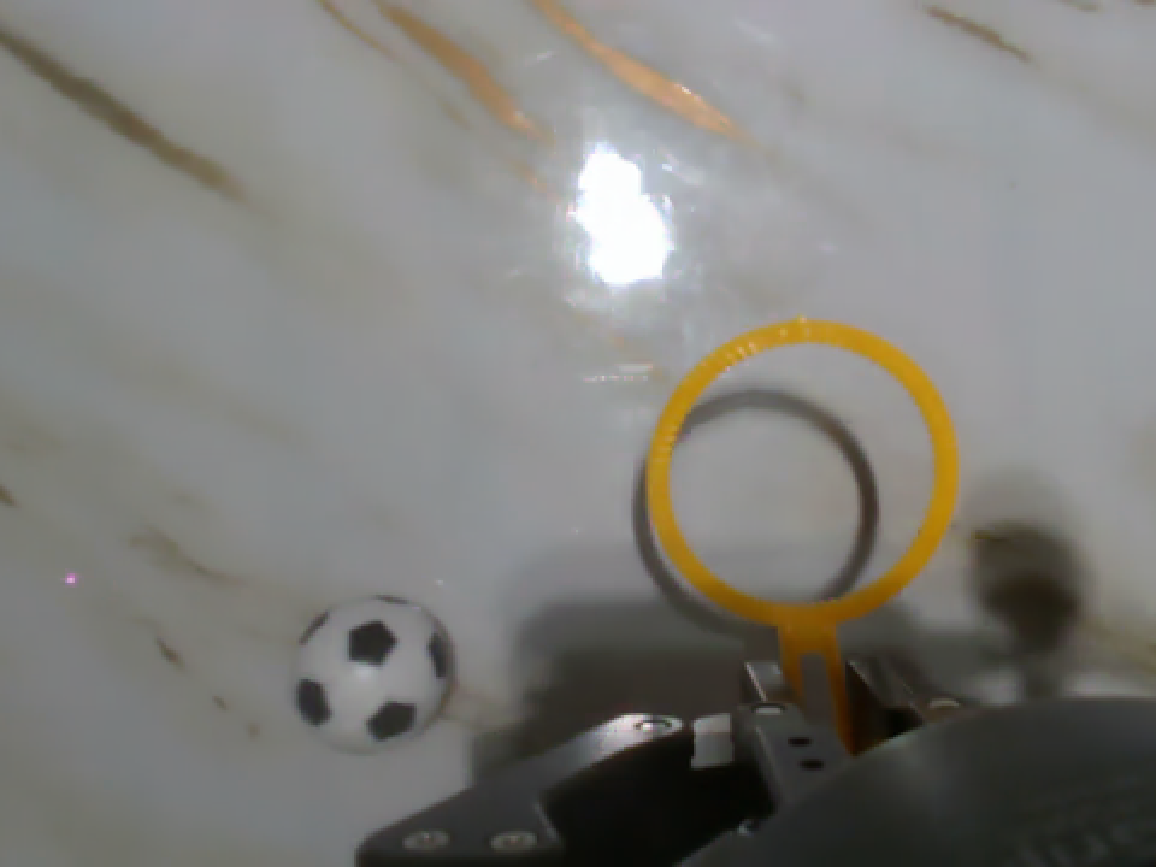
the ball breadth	3.4 cm
